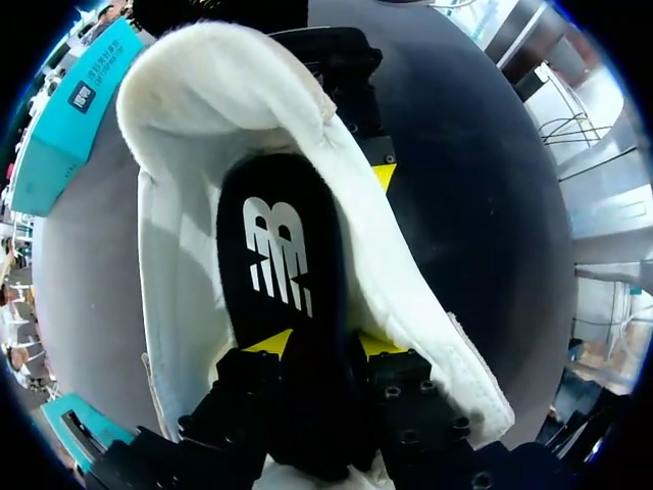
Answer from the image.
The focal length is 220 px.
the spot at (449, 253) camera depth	5.4 inches
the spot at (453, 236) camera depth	5.4 inches
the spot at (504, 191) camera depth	5.5 inches
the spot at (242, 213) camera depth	3.9 inches
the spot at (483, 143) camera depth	5.6 inches
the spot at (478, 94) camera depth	5.8 inches
